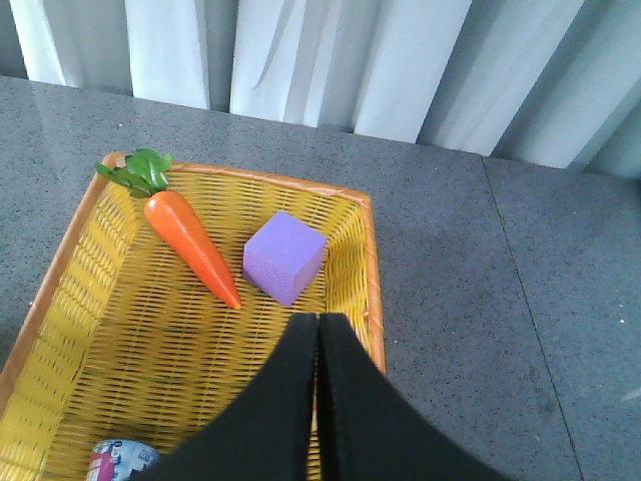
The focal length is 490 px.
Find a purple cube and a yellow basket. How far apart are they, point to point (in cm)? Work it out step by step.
Purple cube: at (283, 253), depth ≈ 47.5 cm
Yellow basket: at (127, 351), depth ≈ 44.5 cm
Difference in the image plane ≈ 16.3 cm
Depth difference = 47.5 - 44.5 = 3.0 cm
Distance = √(difference in the image plane² + depth difference²) = √(16.3² + 3.0²) = 16.6 cm
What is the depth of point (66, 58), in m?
0.637
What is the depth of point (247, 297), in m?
0.506
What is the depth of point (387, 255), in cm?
59.5
